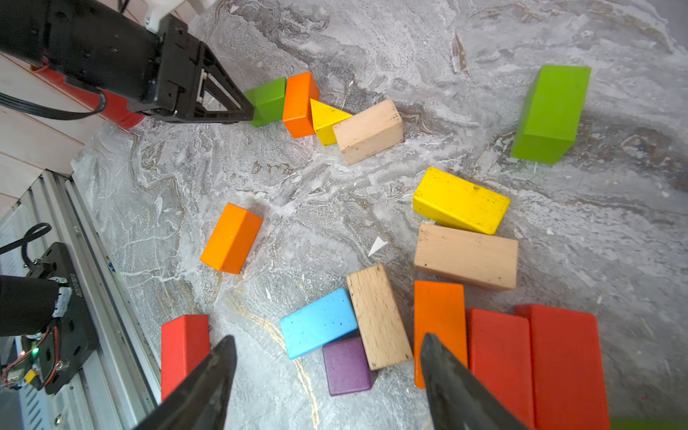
I need to point straight at the purple cube. How much left/right, how much up/down?
1.0 centimeters right; 7.3 centimeters down

How much left-right adjustment before the fingers are lined up with the blue brick @ column 319, row 322?
0.9 centimeters left

How far do I shift left or right to line up with the pale wood brick @ column 377, row 316?
3.2 centimeters right

Depth of the purple cube from the viewer?
around 16.3 centimeters

Is the gripper going to be short of the blue brick @ column 319, row 322 even after moving 12 centimeters in the direction it points? (Y/N)
N

